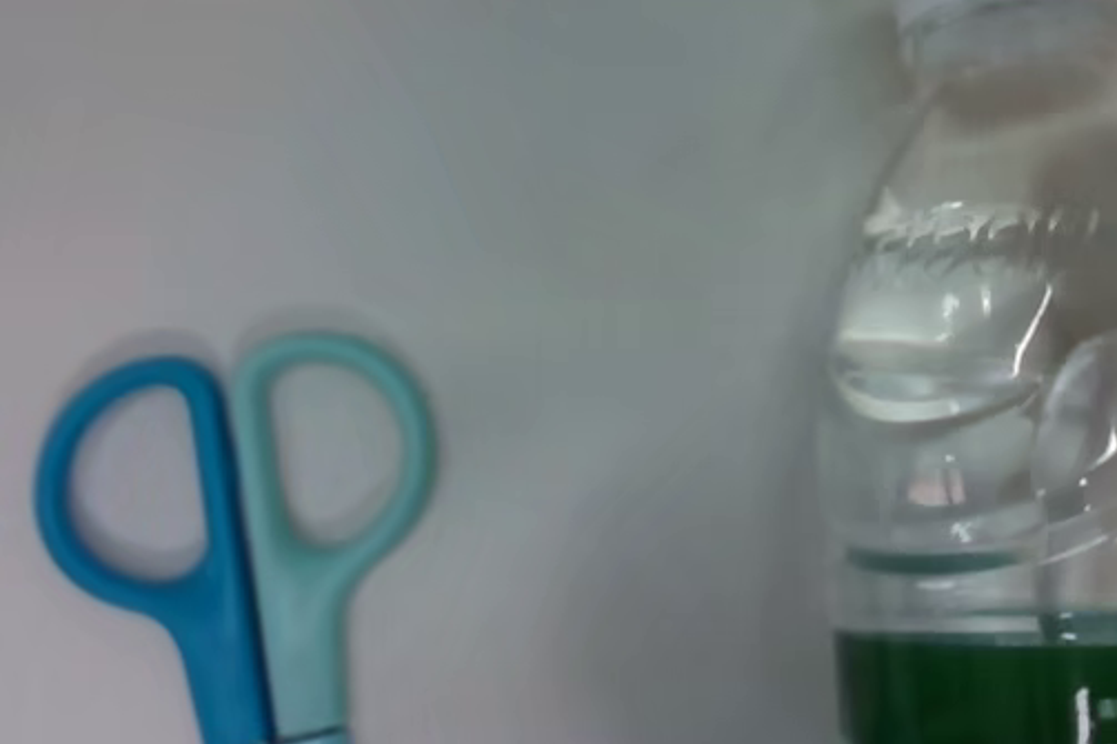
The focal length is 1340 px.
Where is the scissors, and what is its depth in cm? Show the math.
Pixel: (254, 618)
Opposite edges: (45, 543), (398, 543)
Apparent span = 398 - 45 = 353 px
Actual span ≈ 4.7 cm
Distance from the camera = focal length × actual span / apparent span = 1340 × 4.7 / 353 = 17.8 cm
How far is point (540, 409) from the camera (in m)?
0.195
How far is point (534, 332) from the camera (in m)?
0.197
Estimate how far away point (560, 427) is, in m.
0.195
